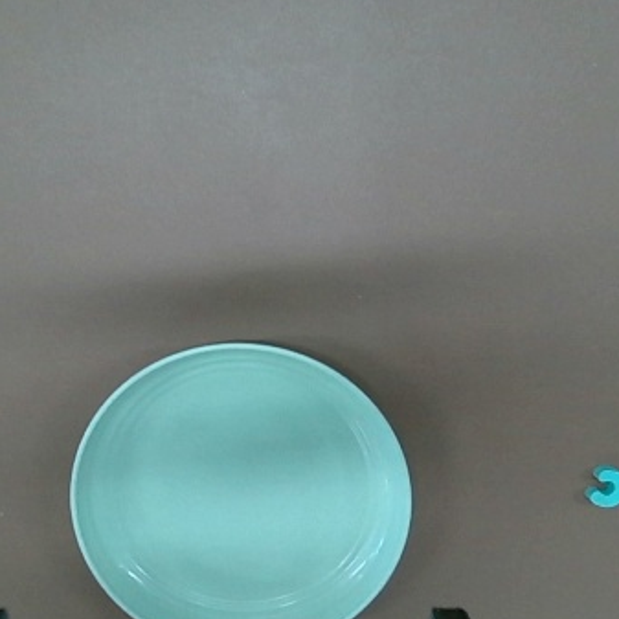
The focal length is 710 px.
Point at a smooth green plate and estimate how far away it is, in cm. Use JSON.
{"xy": [243, 493], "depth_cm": 43.3}
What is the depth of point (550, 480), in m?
0.433
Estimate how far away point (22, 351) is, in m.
0.417
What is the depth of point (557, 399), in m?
0.421
